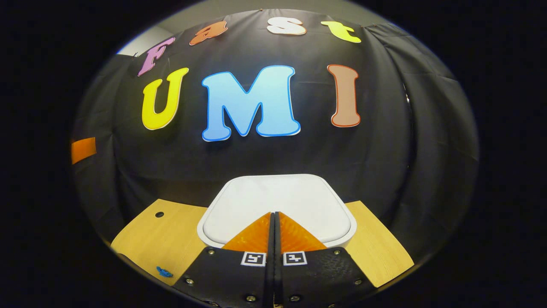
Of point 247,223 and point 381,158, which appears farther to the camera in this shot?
point 381,158

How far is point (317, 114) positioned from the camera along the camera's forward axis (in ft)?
1.431

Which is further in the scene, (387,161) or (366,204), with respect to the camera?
(366,204)

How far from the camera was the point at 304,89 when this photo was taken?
0.411 meters

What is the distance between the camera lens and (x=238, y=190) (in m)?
0.231

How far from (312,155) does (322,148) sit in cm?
4.8

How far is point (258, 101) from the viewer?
0.408 meters

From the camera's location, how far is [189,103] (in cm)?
40.8

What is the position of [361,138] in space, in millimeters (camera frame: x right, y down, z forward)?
(358, -89, 471)

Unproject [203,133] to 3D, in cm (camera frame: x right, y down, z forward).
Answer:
(-25.2, -10.1, 43.4)

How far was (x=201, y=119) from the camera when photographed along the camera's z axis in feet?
1.398

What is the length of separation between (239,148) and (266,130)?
0.115 metres

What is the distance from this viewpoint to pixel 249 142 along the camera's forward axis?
0.449 metres

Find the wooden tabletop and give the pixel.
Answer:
(171, 239)

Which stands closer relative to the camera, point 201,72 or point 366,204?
point 201,72

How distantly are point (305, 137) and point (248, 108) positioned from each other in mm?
221

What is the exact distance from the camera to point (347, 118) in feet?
1.449

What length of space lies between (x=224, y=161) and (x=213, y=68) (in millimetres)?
420
